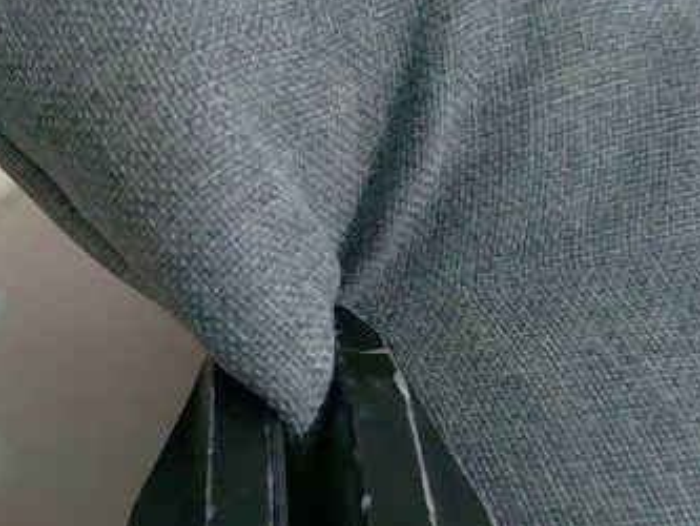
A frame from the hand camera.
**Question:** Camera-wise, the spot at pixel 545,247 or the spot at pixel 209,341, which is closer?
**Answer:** spot at pixel 209,341

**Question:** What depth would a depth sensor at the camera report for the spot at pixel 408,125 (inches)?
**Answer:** 4.1

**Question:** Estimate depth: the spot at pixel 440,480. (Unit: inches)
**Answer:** 2.9

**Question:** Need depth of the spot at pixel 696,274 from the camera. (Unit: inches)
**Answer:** 4.4

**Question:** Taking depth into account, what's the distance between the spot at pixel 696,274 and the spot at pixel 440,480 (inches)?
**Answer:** 2.1

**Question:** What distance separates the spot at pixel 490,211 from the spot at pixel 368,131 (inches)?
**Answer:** 0.8

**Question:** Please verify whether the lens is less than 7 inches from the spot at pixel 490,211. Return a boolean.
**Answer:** True

